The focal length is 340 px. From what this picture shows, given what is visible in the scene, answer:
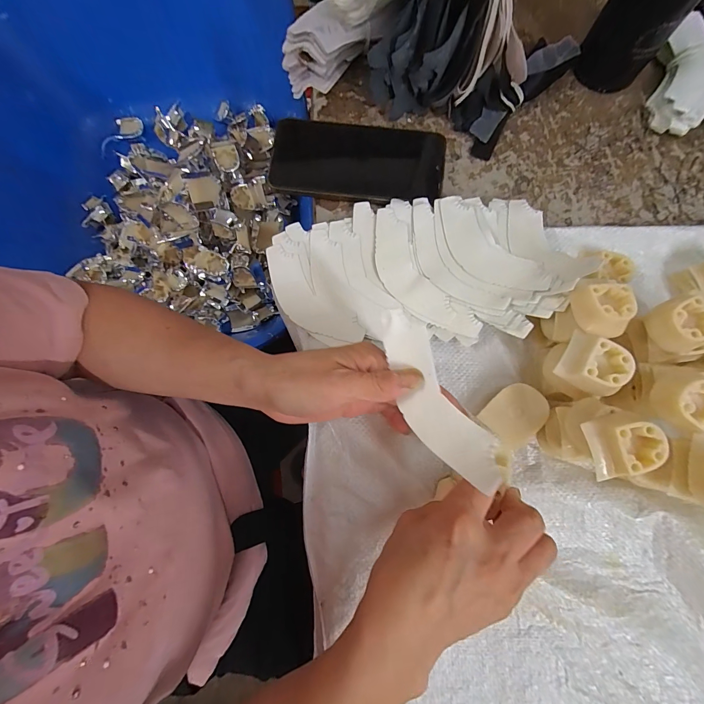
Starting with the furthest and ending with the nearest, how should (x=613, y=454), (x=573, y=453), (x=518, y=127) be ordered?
(x=518, y=127) → (x=573, y=453) → (x=613, y=454)

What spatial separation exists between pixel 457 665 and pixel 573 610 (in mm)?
97

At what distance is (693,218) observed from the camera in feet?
1.049

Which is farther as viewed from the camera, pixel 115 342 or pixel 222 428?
pixel 222 428

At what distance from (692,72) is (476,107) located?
0.198 m

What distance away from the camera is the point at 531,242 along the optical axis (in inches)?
11.46

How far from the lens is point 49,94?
1.895 feet

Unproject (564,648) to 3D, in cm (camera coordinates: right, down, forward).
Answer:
(16.1, 22.5, 25.6)

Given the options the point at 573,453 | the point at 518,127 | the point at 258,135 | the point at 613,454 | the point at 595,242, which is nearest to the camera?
the point at 613,454

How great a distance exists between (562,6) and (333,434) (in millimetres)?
515

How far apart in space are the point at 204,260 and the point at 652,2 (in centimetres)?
49.8

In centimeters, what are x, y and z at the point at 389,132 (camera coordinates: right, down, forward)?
(3.6, -21.3, 32.8)

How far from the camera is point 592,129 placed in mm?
340

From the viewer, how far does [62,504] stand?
0.611ft

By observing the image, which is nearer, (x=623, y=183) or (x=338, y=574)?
(x=338, y=574)

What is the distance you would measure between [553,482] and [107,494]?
31.9 centimetres

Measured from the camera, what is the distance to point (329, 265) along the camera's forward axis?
1.004ft

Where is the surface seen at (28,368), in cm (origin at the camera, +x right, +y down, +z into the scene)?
(-21.6, 1.1, 22.5)

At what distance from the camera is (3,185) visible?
63.9 centimetres

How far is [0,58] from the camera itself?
52.3cm

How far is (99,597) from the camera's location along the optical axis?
19.4 centimetres

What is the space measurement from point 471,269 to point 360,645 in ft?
0.884

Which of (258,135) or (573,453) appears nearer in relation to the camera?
(573,453)
